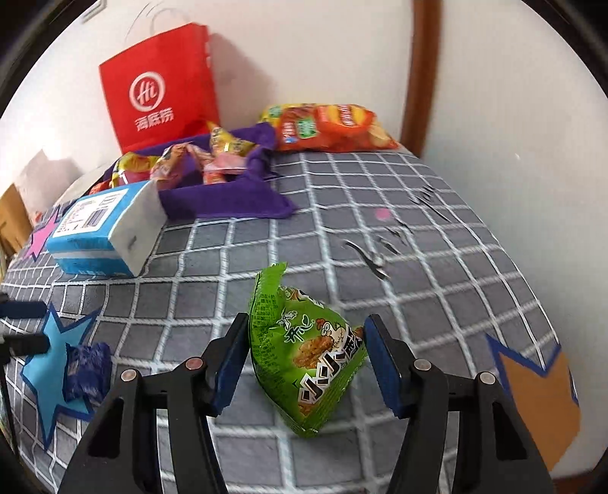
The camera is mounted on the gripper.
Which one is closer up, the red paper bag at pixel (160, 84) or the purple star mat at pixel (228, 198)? purple star mat
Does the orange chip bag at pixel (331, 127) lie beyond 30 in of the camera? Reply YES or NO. NO
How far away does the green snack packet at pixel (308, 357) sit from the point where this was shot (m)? 0.093
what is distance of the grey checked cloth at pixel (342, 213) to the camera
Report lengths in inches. 9.1
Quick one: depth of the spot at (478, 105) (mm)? 284
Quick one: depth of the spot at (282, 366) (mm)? 90
